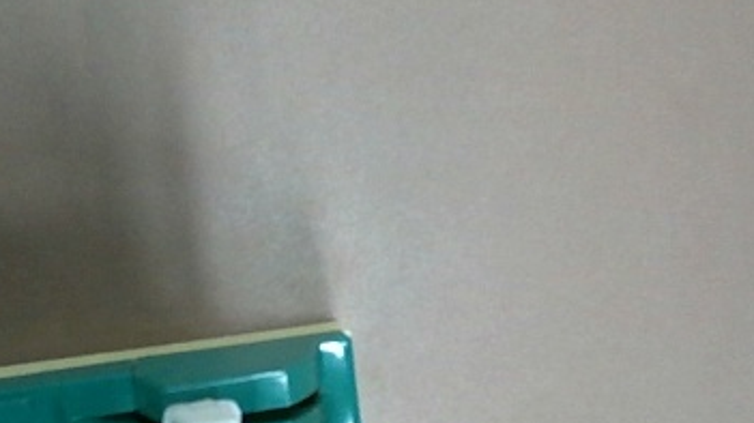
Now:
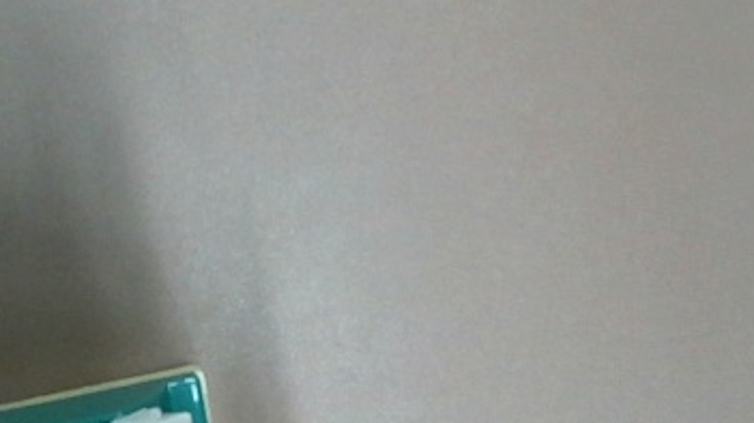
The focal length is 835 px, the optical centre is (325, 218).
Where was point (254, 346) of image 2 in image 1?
[395, 308]
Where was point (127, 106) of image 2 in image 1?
[283, 50]
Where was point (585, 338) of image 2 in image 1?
[728, 324]
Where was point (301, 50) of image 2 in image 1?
[464, 2]
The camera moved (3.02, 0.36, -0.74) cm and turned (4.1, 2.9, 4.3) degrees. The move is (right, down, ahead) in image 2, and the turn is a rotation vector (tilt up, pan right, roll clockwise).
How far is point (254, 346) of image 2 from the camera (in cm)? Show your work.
Match in image 1: (395, 308)
Lens distortion: small
With the camera's turn undone = (395, 308) rotated by (-4.1, -2.9, -4.3) degrees = (362, 365)
Shift in x = 362 − 254 = 108 px
Pixels from centre = 362 − 325 = 37 px
Depth = (focal length × move right − pixels from centre × move ahead) ÷ shift = (835 × 3.02 − 37 × (-0.74)) ÷ 108 = (2521.7 − (-27.38)) ÷ 108 = 2549.08 ÷ 108 = 23.6 cm
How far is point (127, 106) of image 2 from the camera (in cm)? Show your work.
Match in image 1: (283, 50)
Lens distortion: small
With the camera's turn undone = (283, 50) rotated by (-4.1, -2.9, -4.3) degrees = (231, 116)
Shift in x = 231 − 127 = 104 px
Pixels from centre = 231 − 325 = -94 px
Depth = (focal length × move right − pixels from centre × move ahead) ÷ shift = (835 × 3.02 − (-94) × (-0.74)) ÷ 104 = (2521.7 − 69.56) ÷ 104 = 2452.14 ÷ 104 = 23.6 cm
